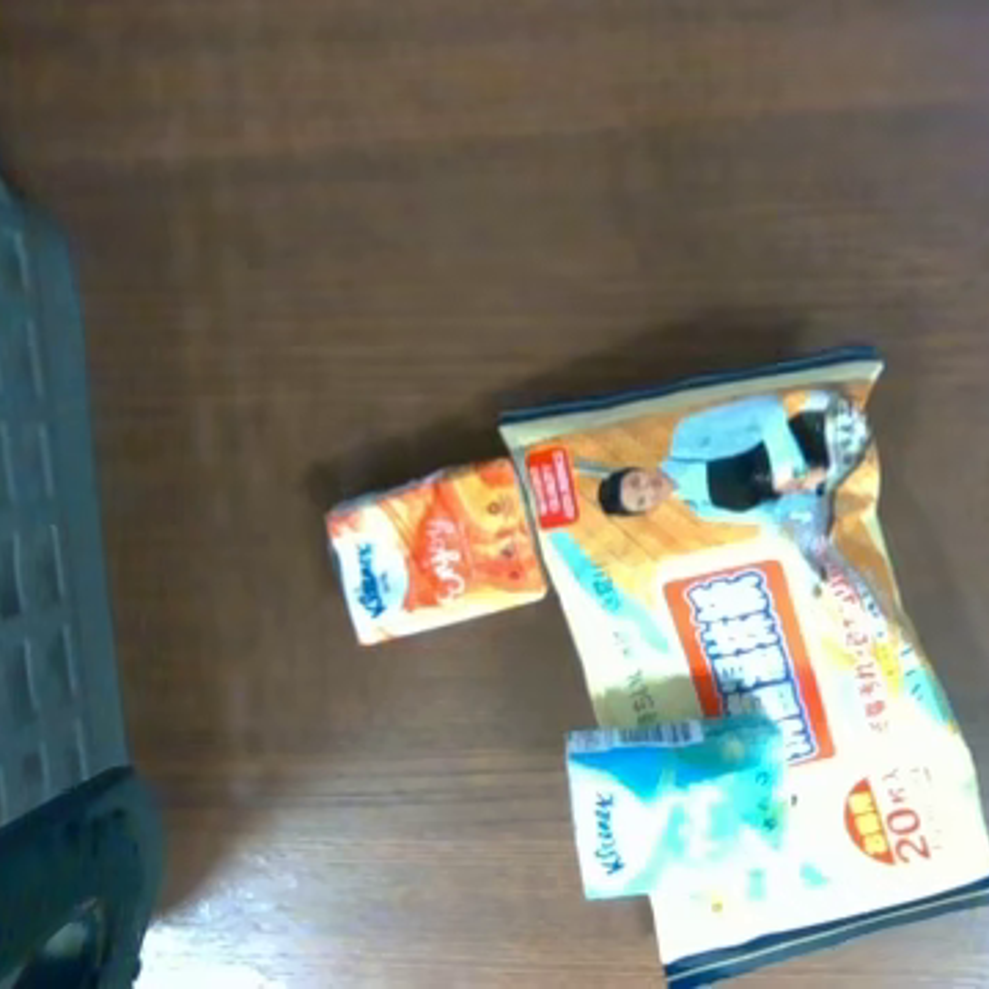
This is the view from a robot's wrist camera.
the yellow packet near (701, 479) depth (from camera)	30.4 cm
finger-to-small teal-green plastic packet near (677, 784) gap	21.2 cm
required lateral move for the yellow packet near (701, 479)	right
